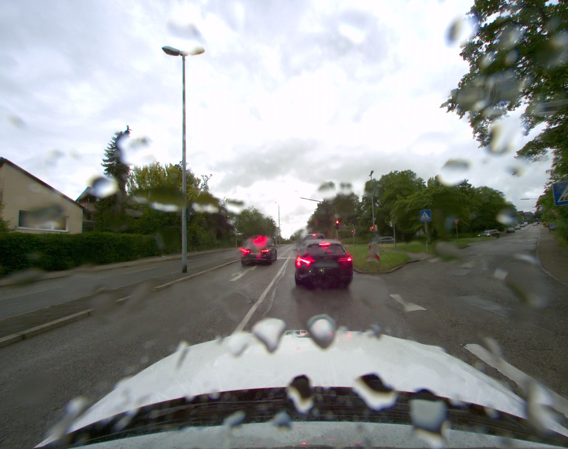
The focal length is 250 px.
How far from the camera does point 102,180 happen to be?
3095 cm

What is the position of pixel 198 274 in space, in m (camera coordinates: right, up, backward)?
(-3.66, -2.15, -10.91)

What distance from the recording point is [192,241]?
34675 millimetres

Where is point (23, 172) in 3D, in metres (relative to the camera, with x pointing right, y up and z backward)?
(-21.54, 4.22, -22.57)

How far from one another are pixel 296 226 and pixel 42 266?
15.6m

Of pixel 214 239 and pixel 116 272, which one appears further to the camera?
pixel 214 239

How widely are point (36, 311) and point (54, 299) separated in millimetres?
2178

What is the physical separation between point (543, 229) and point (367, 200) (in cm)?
4750

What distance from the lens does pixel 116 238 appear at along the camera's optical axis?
1993 centimetres

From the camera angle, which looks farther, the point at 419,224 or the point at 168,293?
the point at 419,224

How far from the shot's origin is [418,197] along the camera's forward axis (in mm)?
20128

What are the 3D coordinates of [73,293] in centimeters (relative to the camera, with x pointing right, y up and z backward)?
(-659, -216, -825)

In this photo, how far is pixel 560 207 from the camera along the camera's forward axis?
359 inches

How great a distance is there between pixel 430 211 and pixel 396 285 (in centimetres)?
1612

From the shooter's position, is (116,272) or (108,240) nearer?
(116,272)

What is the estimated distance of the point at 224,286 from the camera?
26.8ft

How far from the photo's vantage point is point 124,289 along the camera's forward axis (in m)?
7.60

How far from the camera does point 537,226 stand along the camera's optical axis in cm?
847

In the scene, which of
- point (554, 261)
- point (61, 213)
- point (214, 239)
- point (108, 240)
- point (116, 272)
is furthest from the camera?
point (214, 239)

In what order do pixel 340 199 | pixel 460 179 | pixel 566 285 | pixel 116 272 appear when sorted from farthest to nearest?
1. pixel 340 199
2. pixel 460 179
3. pixel 116 272
4. pixel 566 285

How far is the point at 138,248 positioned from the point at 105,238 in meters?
3.95

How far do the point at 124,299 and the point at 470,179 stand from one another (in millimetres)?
59713

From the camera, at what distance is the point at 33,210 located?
75.0 feet
